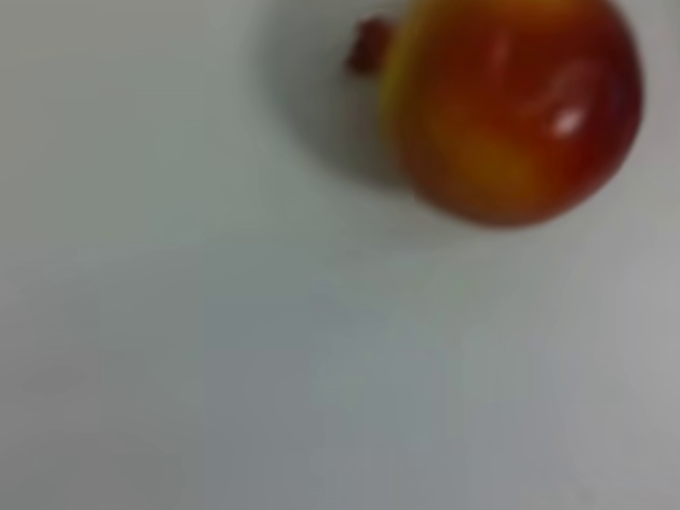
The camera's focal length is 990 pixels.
Estimate how far from the lens point 118,25 is.
1: 10.0 centimeters
2: 31.3 centimeters
3: 17.7 centimeters
-> 2: 31.3 centimeters
What's the camera depth reading for point 122,484?
1: 15.8 centimeters
2: 33.2 centimeters
-> 2: 33.2 centimeters
What's the z-distance of point 669,110 from the camera?
1: 126.1 centimeters
2: 66.3 centimeters
3: 239.9 centimeters
4: 34.9 centimeters
-> 4: 34.9 centimeters
depth of point 554,225
1: 17.2 centimeters
2: 8.5 centimeters
3: 69.5 centimeters
4: 34.6 centimeters
-> 4: 34.6 centimeters
distance point 661,281 and point 669,110
1: 1.6 centimeters
2: 3.1 centimeters
3: 5.9 centimeters
4: 0.8 centimeters
-> 3: 5.9 centimeters
how far is it point 371,13 to point 122,484
1: 25.3 centimeters
2: 17.6 centimeters
-> 2: 17.6 centimeters
How far from the camera would you say point 661,281 is?
1: 35.3 centimeters
2: 23.3 centimeters
-> 1: 35.3 centimeters
